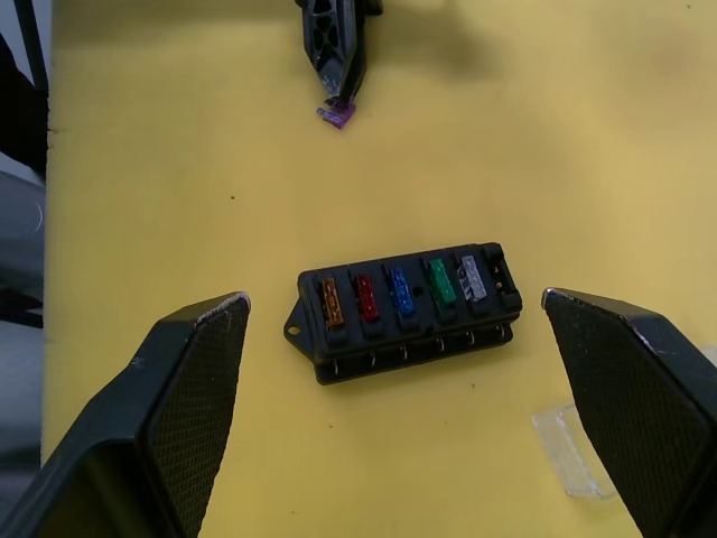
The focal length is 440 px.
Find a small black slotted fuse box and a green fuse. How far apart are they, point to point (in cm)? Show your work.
Small black slotted fuse box: at (374, 316), depth ≈ 16.8 cm
Green fuse: at (441, 288), depth ≈ 17.7 cm
Offset across the image ≈ 2.9 cm
Depth offset = 17.7 - 16.8 = 0.9 cm
Total distance = sqrt(offset across the image^2 + depth offset^2) = sqrt(2.9^2 + 0.9^2) = 3.0 cm
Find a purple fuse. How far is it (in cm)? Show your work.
Location: (337, 112)
Edges: (324, 104), (349, 118)
Span in pixels = sqrt((349 - 324)^2 + (118 - 104)^2) = 29 px
True span ≈ 1.7 cm
Depth = focal length * true span / span in pixels = 440 * 1.7 / 29 = 25.8 cm
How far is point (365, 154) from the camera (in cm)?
23.7
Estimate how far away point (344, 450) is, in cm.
17.7
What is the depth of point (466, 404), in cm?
19.2
